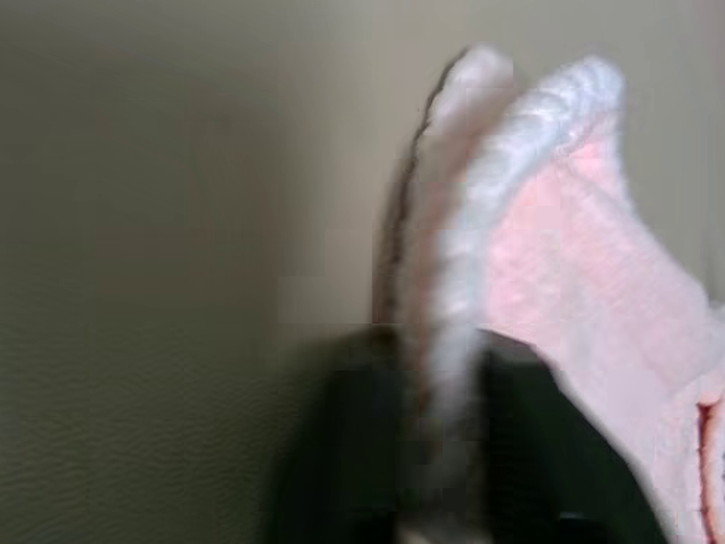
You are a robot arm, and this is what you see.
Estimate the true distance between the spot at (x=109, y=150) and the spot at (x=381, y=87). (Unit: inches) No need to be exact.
2 inches
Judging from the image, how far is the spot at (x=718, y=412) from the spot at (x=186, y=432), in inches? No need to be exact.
9 inches
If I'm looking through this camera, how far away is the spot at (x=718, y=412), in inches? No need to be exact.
8 inches
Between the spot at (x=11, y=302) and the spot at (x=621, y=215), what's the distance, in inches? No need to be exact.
5 inches
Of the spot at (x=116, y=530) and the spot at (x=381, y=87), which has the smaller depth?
the spot at (x=116, y=530)
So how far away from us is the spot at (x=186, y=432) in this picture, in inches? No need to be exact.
3 inches
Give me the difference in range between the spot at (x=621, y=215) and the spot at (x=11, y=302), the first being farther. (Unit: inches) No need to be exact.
3 inches
